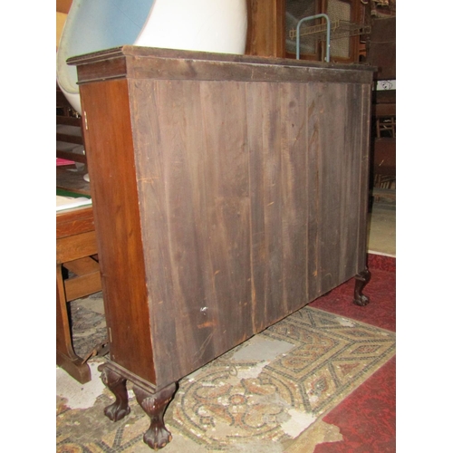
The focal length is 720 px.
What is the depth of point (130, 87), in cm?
213.1
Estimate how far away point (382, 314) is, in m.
3.32
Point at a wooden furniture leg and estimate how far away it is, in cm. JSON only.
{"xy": [65, 337], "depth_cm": 287.7}
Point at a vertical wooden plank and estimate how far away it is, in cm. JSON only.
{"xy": [193, 219], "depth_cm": 234.8}
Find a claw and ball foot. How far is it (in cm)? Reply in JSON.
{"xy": [156, 414], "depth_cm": 237.5}
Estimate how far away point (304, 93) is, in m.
2.71
